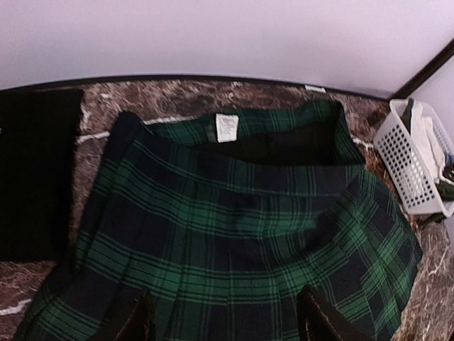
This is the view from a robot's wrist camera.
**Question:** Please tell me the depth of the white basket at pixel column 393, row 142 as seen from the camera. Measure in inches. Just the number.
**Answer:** 16

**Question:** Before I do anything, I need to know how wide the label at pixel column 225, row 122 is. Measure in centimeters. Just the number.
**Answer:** 3

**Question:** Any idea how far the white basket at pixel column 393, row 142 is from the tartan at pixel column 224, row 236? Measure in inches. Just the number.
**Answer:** 16

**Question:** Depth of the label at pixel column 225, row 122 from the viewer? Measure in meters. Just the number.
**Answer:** 0.34

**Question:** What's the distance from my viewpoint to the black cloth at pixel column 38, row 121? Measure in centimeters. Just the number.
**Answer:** 26

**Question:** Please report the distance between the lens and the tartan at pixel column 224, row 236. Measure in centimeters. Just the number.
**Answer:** 28

